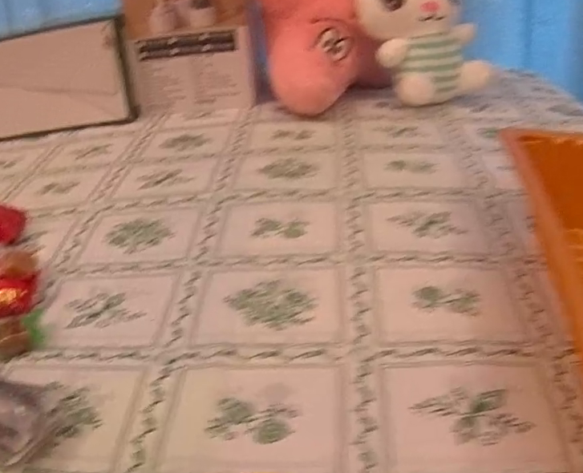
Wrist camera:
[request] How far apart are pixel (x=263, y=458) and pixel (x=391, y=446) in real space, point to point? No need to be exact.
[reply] Around 6cm
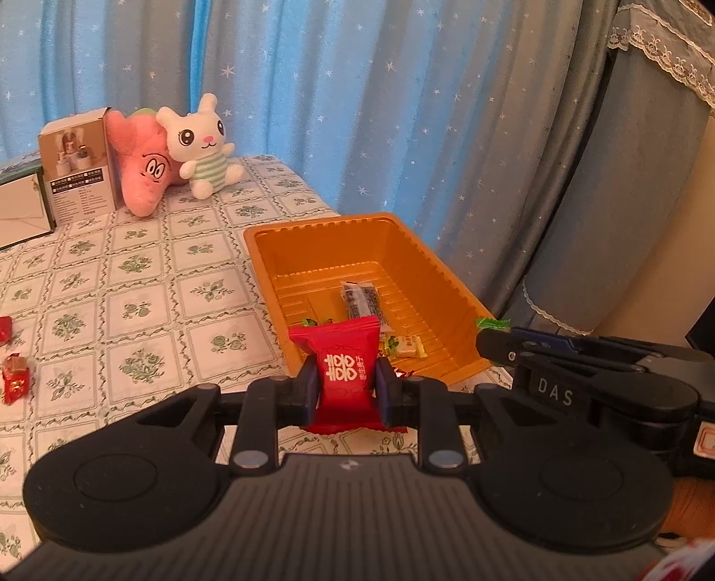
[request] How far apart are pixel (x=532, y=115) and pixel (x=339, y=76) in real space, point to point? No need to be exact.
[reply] Around 62cm
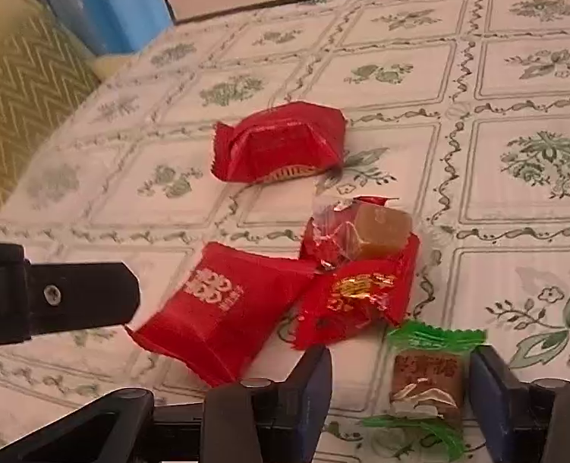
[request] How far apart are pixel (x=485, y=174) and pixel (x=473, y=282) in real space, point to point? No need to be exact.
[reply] Around 6cm
